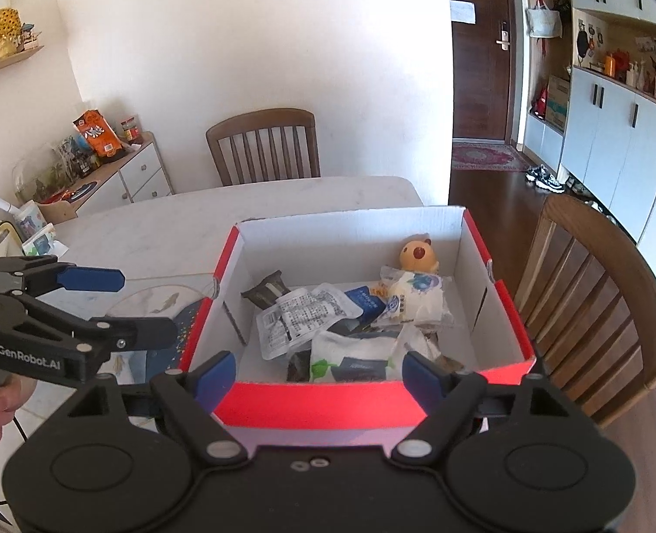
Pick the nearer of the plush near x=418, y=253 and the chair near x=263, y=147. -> The plush
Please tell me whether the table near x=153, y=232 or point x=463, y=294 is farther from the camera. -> The table near x=153, y=232
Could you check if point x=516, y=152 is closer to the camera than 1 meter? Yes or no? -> No
